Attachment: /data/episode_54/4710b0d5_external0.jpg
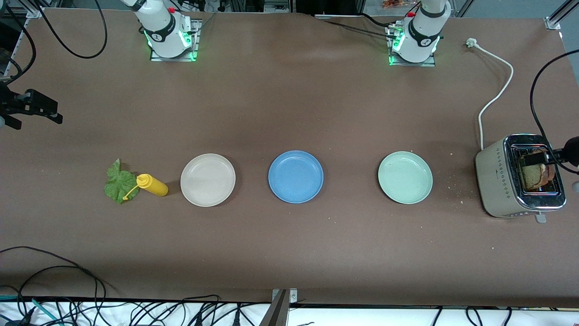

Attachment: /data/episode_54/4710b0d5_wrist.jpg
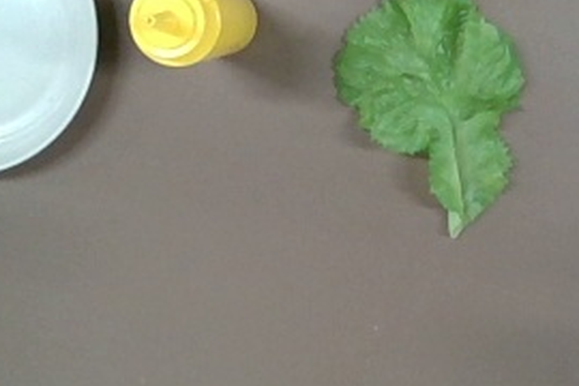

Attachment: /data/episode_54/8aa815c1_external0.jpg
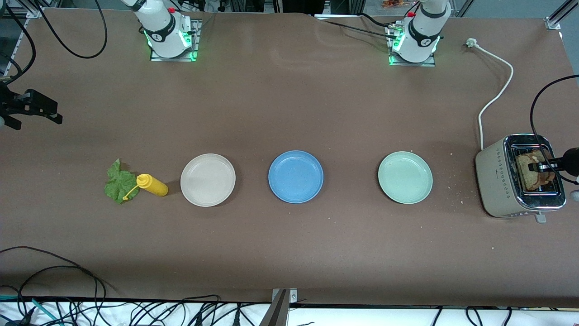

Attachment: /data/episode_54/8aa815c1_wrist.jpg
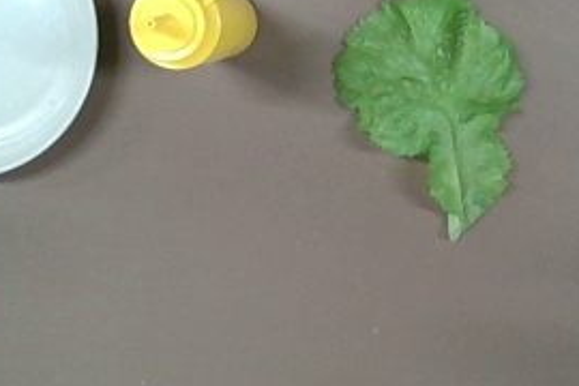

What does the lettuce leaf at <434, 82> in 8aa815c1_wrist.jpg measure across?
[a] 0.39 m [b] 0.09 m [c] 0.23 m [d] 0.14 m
[d] 0.14 m
